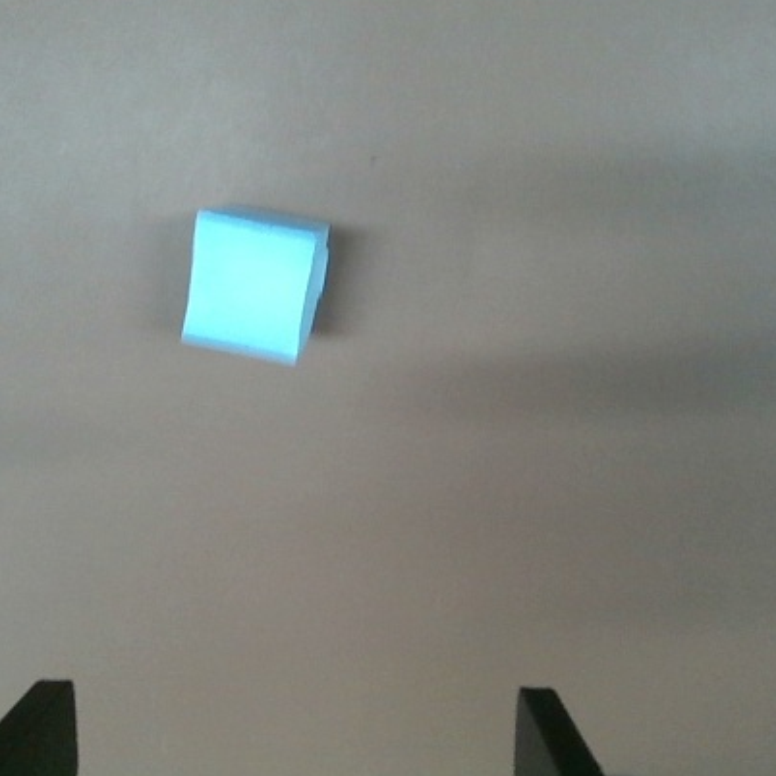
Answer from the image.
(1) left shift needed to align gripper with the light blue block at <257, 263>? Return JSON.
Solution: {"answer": true}
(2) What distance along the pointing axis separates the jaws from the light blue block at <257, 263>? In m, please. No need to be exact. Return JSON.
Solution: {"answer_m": 0.20}
